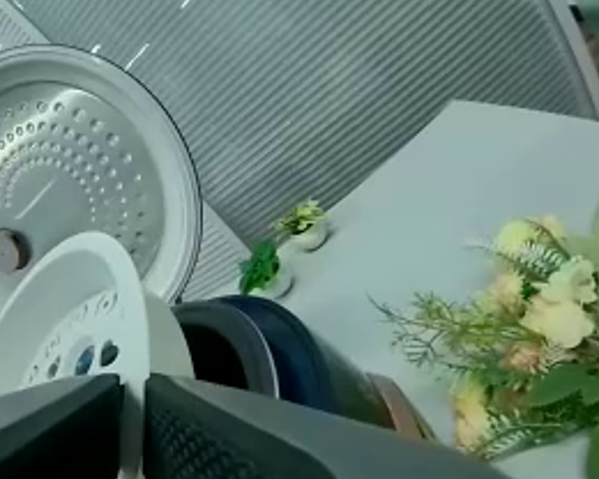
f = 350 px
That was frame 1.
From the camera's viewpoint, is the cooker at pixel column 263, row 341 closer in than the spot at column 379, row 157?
Yes.
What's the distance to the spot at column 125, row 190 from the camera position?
About 24.1 centimeters.
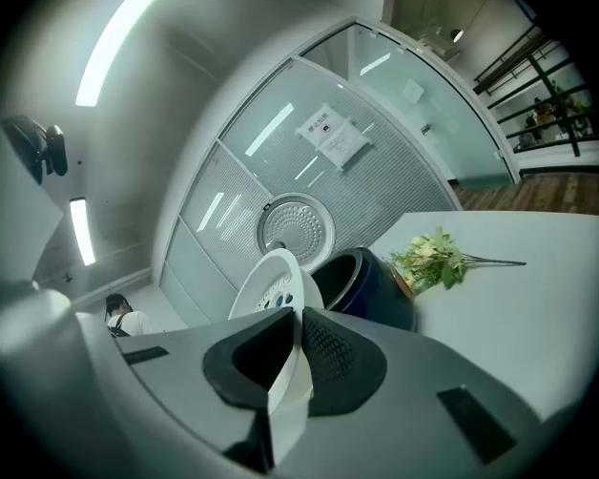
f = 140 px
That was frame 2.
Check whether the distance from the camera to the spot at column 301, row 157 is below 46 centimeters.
No.
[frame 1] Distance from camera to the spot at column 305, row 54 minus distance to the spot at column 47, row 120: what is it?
About 62.9 centimeters.
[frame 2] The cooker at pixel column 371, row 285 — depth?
About 20.3 centimeters.
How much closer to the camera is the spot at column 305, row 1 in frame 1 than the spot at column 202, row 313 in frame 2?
120.1 centimeters.
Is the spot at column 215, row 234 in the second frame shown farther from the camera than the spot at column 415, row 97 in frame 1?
Yes.
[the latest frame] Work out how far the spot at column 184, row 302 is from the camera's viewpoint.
About 208.6 centimeters.
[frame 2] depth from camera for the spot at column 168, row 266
About 198.8 centimeters.
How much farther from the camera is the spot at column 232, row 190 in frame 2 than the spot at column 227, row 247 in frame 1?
22.3 centimeters.
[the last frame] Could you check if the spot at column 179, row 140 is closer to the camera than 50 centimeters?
No.
